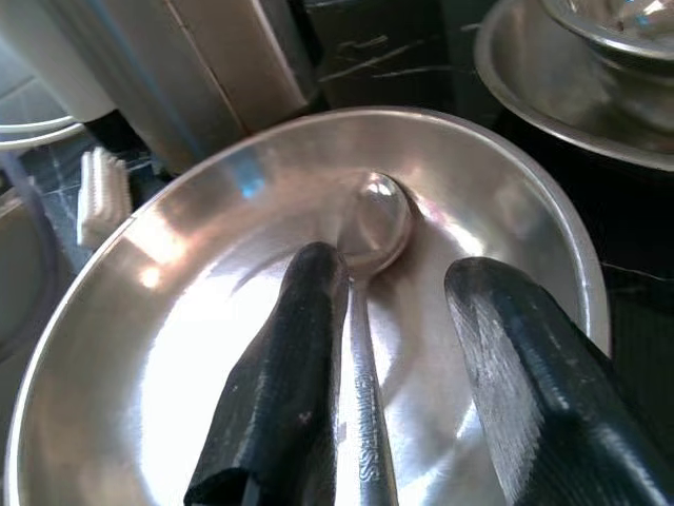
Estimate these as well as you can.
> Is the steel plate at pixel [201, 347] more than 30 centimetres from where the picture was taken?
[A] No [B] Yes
A
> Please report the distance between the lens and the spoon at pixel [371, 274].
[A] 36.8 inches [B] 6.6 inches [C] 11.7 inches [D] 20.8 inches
B
